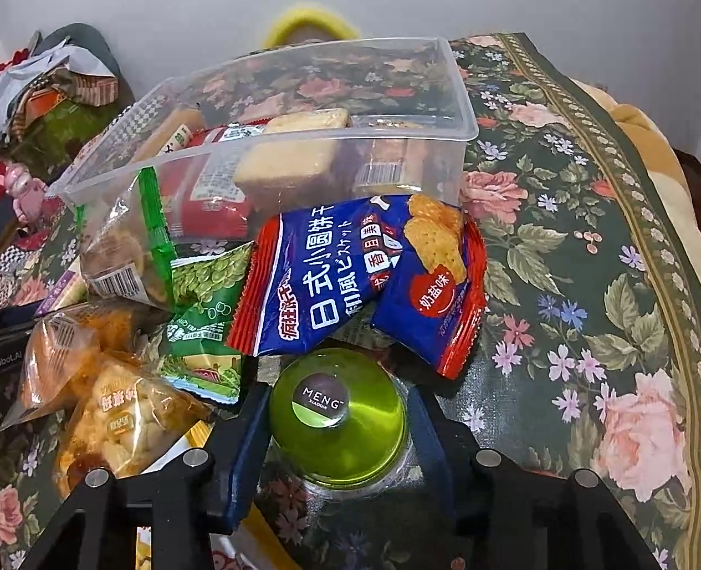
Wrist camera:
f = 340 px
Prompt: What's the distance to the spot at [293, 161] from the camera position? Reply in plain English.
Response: Roughly 5.6 in.

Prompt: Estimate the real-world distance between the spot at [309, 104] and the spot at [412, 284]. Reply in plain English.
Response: Roughly 9.2 in.

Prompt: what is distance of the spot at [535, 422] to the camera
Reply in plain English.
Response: Approximately 4.3 in.

